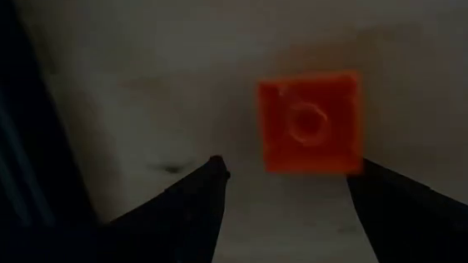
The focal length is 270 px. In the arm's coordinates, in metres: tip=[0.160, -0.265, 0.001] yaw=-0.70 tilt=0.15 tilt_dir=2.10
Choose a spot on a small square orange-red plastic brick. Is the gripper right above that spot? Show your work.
Small square orange-red plastic brick: at (310, 129)
Where the gripper would land: (290, 161)
Gap right in the picture ≈ 0.007 m
Gap up in the picture ≈ 0.023 m
Picture right, in the arm's axes = (cos(yaw), sin(yaw)) = (cos(-0.70), sin(-0.70)) = (0.765, -0.644)
Picture up, in the arm's axes = (-sin(yaw), cos(yaw)) = (0.644, 0.765)
Move = gap right × picture right + gap up × picture up = 0.007 × (0.765, -0.644) + 0.023 × (0.644, 0.765) = (0.020, 0.013) m
Target = tip + move = (0.160, -0.265) + (0.020, 0.013) = (0.180, -0.252) m
Distance to move = √(0.020² + 0.013²) = 0.024 m
Lined up (within 0.02 m)? 0.024 ≥ 0.02, so no
